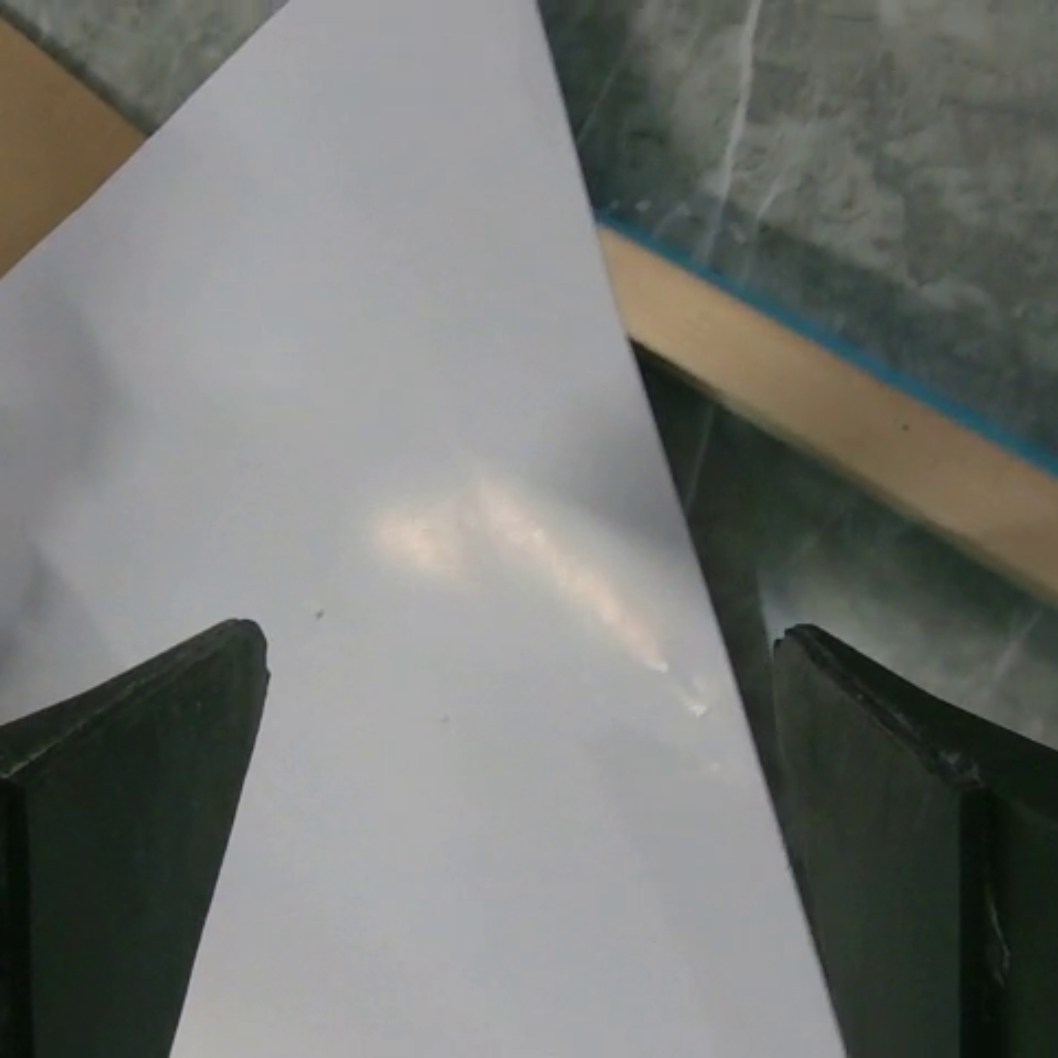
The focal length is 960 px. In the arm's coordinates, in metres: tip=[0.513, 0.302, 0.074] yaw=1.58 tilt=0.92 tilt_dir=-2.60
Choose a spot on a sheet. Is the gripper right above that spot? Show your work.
Sheet: at (281, 408)
Spot straight below the gripper: (648, 602)
Error right in the image ≈ -0.106 m
Error up in the image ≈ 0.037 m
Image right, in the arm's axes = (cos(yaw), sin(yaw)) = (cos(1.58), sin(1.58)) = (-0.009, 1.000)
Image up, in the arm's axes = (-sin(yaw), cos(yaw)) = (-1.000, -0.009)
Move = error right * image right + error up * image up = -0.106 * (-0.009, 1.000) + 0.037 * (-1.000, -0.009) = (-0.036, -0.106) m
Target = tip + move = (0.513, 0.302) + (-0.036, -0.106) = (0.477, 0.196) m
Length of the move = sqrt((-0.036)^2 + (-0.106)^2) = 0.112 m
Lined up (within 0.02 m)? 0.112 >= 0.02, so no
